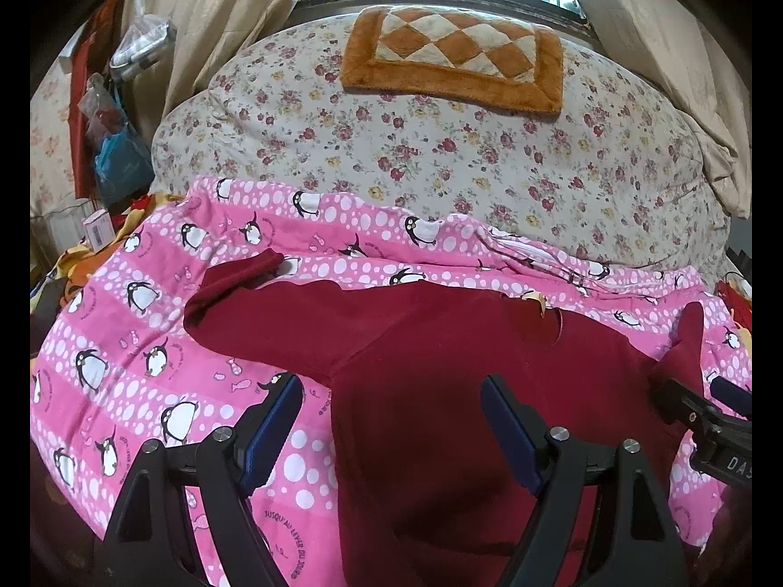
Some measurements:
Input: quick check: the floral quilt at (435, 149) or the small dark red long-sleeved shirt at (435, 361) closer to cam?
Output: The small dark red long-sleeved shirt.
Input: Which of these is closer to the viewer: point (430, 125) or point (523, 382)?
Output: Point (523, 382).
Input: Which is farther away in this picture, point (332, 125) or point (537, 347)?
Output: Point (332, 125).
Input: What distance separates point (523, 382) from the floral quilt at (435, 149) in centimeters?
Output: 36.5 cm.
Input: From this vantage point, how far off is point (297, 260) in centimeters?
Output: 40.7 cm.
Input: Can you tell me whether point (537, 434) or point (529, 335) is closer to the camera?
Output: Point (537, 434).
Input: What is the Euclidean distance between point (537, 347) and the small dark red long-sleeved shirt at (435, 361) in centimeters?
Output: 12.4 cm.
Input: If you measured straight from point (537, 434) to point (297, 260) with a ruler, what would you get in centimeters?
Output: 40.0 cm.
